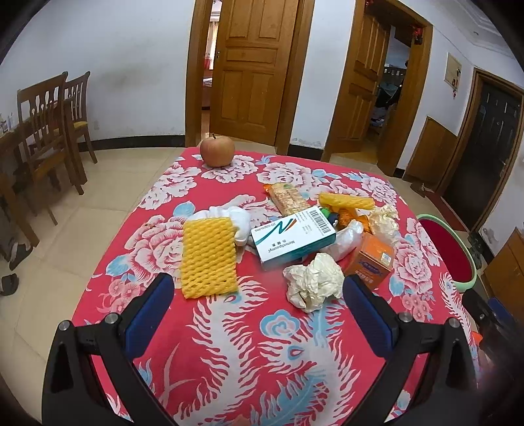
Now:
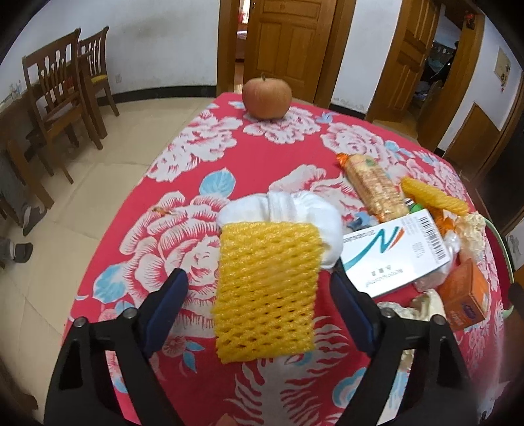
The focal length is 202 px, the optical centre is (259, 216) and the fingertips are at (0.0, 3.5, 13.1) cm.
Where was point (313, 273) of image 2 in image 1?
[230, 242]
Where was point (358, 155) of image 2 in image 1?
[279, 183]
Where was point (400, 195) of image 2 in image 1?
[308, 204]
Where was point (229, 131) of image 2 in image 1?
[191, 177]
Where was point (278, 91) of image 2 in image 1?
[224, 146]
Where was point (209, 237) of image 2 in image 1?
[179, 237]
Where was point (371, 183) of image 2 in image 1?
[284, 199]
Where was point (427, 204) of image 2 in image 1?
[333, 206]
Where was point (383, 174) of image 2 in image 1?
[295, 192]
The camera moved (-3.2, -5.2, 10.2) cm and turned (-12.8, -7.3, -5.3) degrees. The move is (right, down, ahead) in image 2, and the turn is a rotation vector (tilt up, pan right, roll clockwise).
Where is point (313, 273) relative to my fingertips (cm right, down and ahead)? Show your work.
Match in image 1: (230, 242)
Lens distortion: small
With the camera's turn undone = (230, 242) rotated by (12.8, 7.3, 5.3) degrees = (256, 195)
Disparity in y = 195 - 273 = -78 px
Pixels from centre = 195 - 216 = -21 px
Depth = (focal length · move down - pixels from centre · move ahead) / disparity = (202 · (-5.2) - (-21) · 10.2) / (-78) = (-1050.4 - (-214.2)) / (-78) = -836.2 / (-78) = 10.7 cm
Right of the camera ≈ 3.0 cm
Down from the camera ≈ 3.2 cm
From the fingertips = (right, down, depth) - fingertips = (3.0, 3.2, 10.7) - (0.0, 3.5, 13.1) = (3.0, -0.3, -2.4) cm
Between the fingers? maybe
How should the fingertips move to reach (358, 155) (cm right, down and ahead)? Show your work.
Match in image 1: (279, 183)
Lens distortion: too large to triangulate
Depth by eye ≈ 20.1 cm
Right of the camera ≈ 11.1 cm
Down from the camera ≈ -7.0 cm
From the fingertips = (right, down, depth) - fingertips = (11.1, -7.0, 20.1) - (0.0, 3.5, 13.1) = (11.1, -10.5, 7.0) cm
Between the fingers? no
